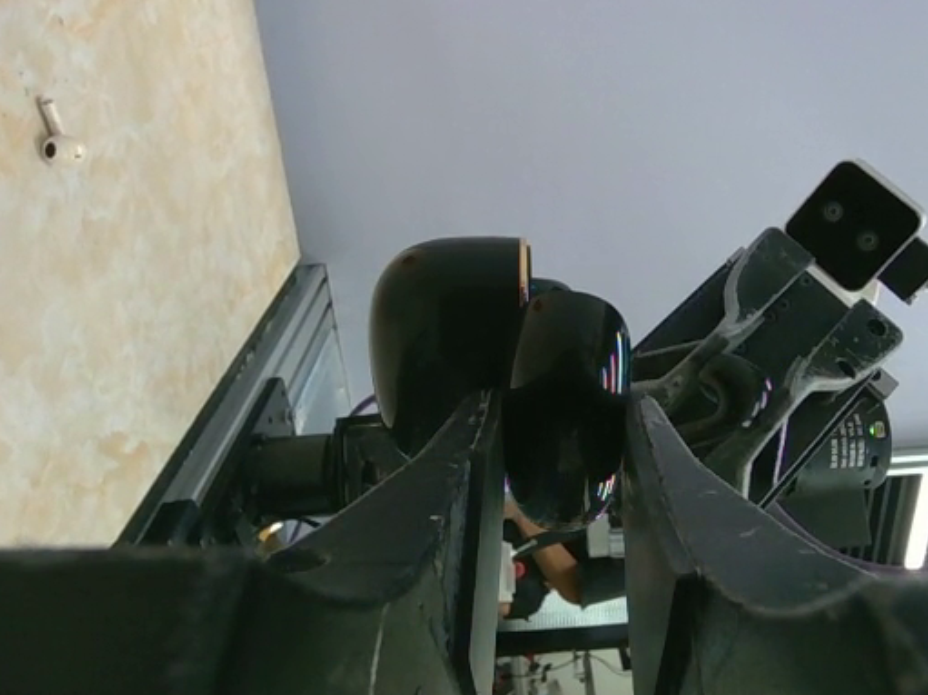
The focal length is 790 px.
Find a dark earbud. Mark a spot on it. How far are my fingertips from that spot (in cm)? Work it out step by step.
Where the fingertips would meet: pixel (559, 414), depth: about 14.9 cm
Dark earbud: pixel (571, 380), depth: about 12.8 cm
Ahead = object depth - fingertip depth = 12.8 - 14.9 = -2.1 cm
Right of the fingertips: about 0.2 cm
Down from the fingertips: about -0.8 cm
Total distance = sqrt(ahead^2 + right^2 + down^2) = sqrt((-2.1)^2 + 0.2^2 + (-0.8)^2) = 2.3 cm
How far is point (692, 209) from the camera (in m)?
0.832
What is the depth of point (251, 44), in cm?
66.1
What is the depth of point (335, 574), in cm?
6.7
